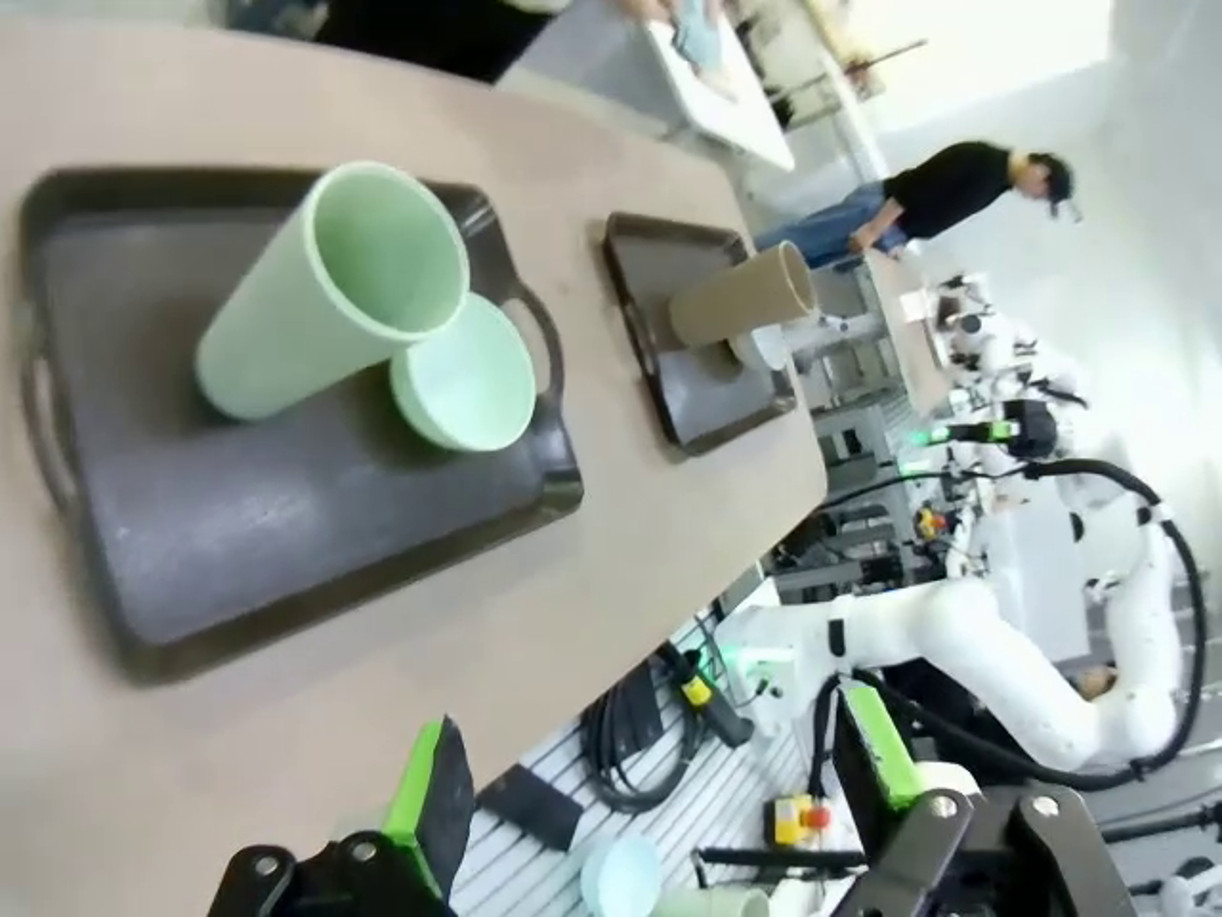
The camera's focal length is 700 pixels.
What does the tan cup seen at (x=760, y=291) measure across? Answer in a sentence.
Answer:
The tan cup seen at (x=760, y=291) is approximately 7.3 centimeters in width.
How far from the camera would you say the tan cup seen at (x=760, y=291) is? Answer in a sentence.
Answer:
The z-distance from the camera to the tan cup seen at (x=760, y=291) is 72.4 centimeters.
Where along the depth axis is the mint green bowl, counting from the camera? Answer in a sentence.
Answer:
The distance from the camera to the mint green bowl comes out to 46.1 centimeters.
